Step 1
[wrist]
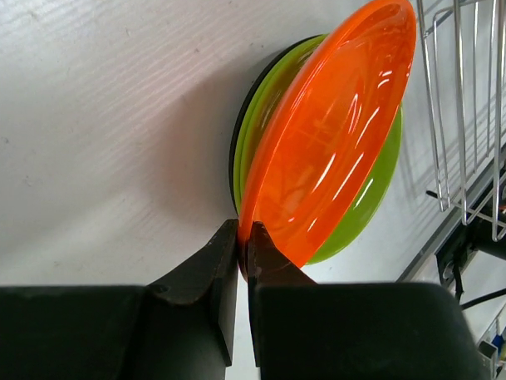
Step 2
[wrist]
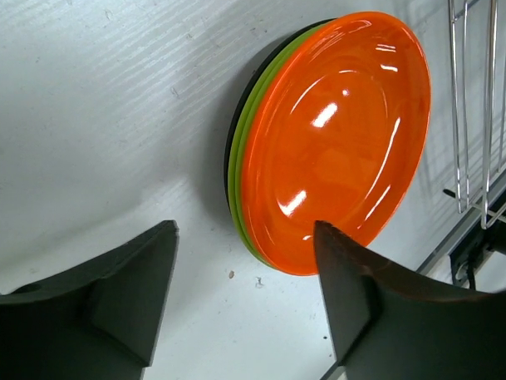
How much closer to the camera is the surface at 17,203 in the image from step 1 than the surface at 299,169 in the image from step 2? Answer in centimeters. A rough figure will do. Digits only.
5
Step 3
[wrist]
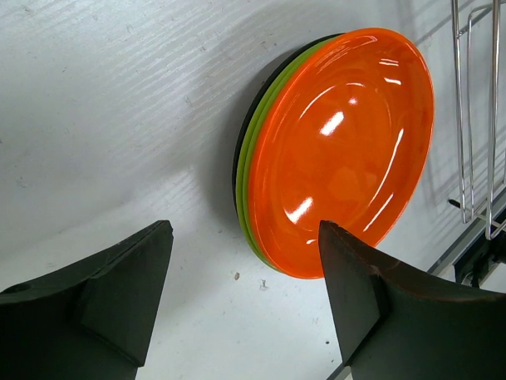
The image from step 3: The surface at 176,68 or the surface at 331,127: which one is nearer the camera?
surface at 176,68
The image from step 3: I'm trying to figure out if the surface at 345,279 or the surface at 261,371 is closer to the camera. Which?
surface at 345,279
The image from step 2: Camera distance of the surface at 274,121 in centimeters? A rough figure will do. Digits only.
16
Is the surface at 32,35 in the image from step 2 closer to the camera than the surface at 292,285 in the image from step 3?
Yes
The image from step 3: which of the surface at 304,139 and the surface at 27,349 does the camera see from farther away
surface at 304,139
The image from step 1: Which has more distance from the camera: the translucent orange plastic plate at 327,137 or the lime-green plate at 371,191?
lime-green plate
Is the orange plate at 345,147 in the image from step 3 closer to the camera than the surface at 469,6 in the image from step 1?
Yes
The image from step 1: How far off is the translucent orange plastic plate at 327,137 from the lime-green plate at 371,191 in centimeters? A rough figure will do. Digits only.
8
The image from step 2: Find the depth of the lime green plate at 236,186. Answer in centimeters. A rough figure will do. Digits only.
15
